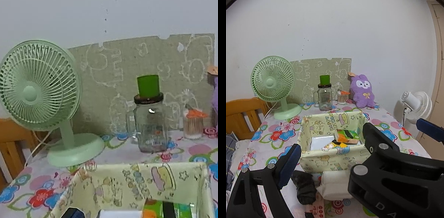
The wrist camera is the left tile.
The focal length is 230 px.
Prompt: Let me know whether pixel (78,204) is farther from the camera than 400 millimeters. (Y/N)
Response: N

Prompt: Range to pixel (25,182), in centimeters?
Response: The camera is 54 centimeters from pixel (25,182).

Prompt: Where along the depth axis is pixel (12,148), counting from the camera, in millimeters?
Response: The camera is 804 millimeters from pixel (12,148).

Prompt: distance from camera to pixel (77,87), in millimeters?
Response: Roughly 497 millimeters from the viewpoint.

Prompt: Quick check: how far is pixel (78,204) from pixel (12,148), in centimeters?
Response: Estimated: 59 centimeters.

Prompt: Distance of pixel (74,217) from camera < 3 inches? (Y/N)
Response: N

